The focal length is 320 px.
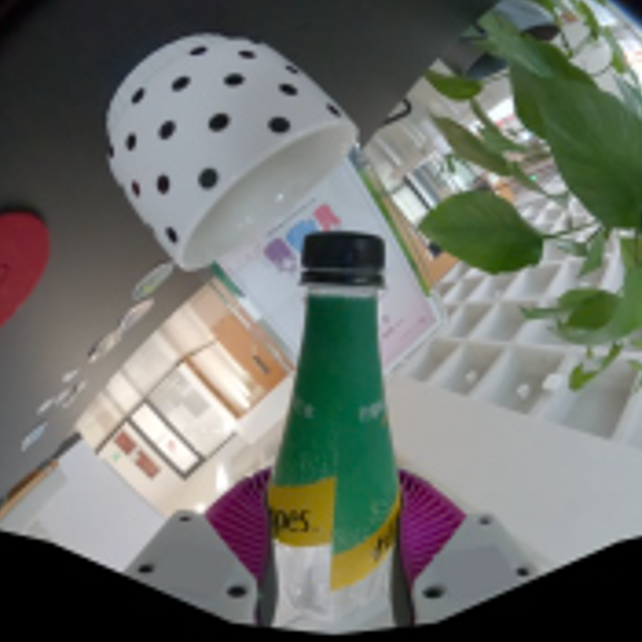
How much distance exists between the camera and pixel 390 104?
0.337m

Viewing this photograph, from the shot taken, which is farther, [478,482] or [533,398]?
[533,398]

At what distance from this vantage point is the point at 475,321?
18.344 ft

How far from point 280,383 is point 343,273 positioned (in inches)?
286.56

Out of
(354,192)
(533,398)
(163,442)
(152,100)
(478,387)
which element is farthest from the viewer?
(163,442)

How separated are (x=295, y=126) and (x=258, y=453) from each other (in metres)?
7.384

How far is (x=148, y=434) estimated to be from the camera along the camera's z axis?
213.24 inches

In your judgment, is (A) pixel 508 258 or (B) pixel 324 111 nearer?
(B) pixel 324 111

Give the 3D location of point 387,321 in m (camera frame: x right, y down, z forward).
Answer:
(0.095, -0.001, 0.458)

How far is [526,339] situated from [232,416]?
600.7 centimetres

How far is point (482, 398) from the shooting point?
365.6 centimetres

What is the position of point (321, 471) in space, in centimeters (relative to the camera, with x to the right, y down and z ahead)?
(0.0, 5.0, 9.9)

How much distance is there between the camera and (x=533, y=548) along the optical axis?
4.835 ft

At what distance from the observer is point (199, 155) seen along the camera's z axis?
79mm

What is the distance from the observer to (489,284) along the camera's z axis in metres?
5.919

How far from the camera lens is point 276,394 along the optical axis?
7.119 meters

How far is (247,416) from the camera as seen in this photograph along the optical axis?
22.748ft

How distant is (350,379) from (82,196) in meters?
0.161

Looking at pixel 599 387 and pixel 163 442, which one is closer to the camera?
pixel 599 387

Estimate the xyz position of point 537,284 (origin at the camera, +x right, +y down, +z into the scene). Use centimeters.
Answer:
(390.5, -74.2, 484.1)

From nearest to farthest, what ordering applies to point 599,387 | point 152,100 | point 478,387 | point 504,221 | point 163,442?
point 152,100 → point 504,221 → point 599,387 → point 478,387 → point 163,442

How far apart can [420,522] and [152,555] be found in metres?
0.090

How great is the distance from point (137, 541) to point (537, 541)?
11.464ft
